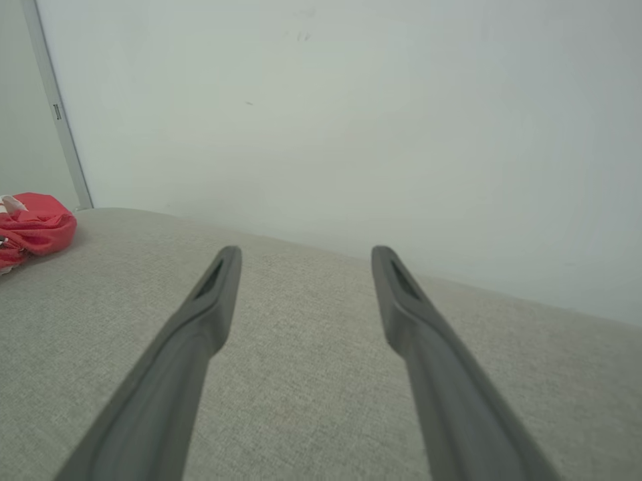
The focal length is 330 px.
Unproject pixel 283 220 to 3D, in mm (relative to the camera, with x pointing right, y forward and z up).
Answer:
(-70, 608, 39)

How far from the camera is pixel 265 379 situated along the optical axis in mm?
209

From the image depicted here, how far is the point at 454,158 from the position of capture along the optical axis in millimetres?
442

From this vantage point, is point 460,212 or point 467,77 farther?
point 460,212

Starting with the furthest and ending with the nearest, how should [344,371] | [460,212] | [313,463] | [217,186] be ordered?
[217,186]
[460,212]
[344,371]
[313,463]

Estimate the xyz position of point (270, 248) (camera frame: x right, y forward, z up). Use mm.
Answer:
(-64, 412, -9)

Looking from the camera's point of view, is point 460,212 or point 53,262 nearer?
point 53,262

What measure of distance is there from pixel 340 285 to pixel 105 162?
2.614ft

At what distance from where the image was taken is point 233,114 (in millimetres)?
575

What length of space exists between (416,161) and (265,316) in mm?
319

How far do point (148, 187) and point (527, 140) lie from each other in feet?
2.490

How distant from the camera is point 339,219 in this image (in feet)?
1.822

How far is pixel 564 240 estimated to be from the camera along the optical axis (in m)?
0.419

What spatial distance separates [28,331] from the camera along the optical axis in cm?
24.3

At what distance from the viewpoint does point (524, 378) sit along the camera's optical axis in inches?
8.58

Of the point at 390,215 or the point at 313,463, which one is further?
the point at 390,215

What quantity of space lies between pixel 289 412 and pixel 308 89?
452 millimetres

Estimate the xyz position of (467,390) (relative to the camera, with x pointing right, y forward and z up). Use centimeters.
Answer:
(2.8, 6.3, -2.9)

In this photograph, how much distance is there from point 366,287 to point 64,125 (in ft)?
3.087

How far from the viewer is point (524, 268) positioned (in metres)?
0.453

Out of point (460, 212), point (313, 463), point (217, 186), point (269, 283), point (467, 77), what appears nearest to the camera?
point (313, 463)

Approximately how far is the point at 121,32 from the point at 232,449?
0.785 m

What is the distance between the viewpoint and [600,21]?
1.084 feet
